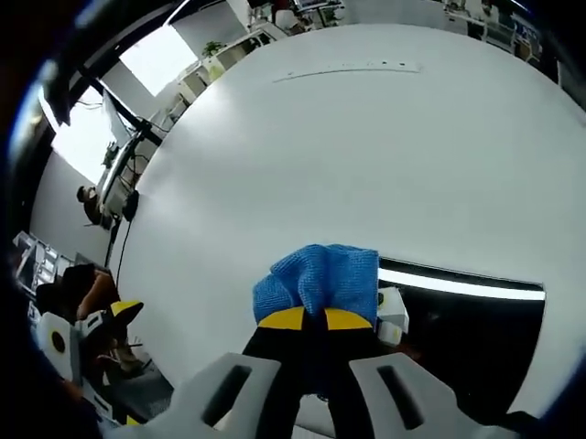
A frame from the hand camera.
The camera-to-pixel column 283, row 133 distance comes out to 24 cm.
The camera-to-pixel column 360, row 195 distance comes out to 16 cm.
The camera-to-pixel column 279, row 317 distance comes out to 10 cm.
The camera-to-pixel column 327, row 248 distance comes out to 12 cm.
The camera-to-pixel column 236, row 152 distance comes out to 26 cm.
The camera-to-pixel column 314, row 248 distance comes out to 12 cm.
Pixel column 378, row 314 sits 11 cm from the camera.
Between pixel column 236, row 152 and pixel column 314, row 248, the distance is 21 cm.
